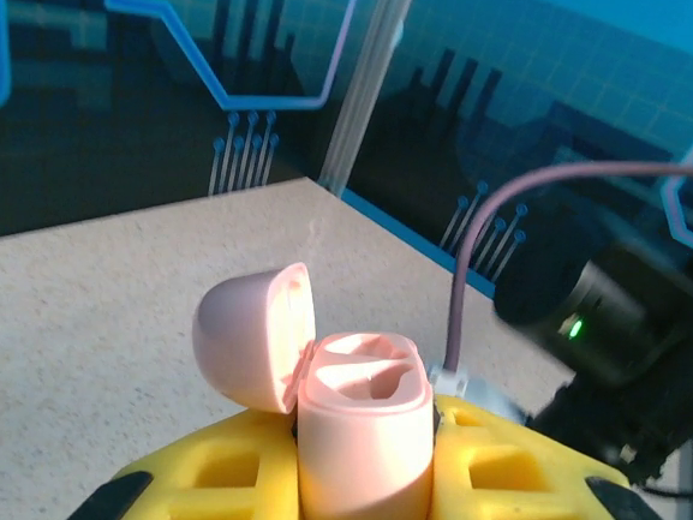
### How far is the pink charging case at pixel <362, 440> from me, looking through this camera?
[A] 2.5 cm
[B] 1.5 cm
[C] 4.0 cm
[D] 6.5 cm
D

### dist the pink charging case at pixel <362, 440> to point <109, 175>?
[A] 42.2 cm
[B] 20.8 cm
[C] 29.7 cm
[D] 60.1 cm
D

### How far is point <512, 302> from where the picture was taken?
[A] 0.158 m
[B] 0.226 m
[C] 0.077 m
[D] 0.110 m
B

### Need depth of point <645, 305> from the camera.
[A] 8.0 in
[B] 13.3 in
A

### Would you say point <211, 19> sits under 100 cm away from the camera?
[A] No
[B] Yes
B

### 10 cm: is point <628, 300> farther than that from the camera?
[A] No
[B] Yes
B

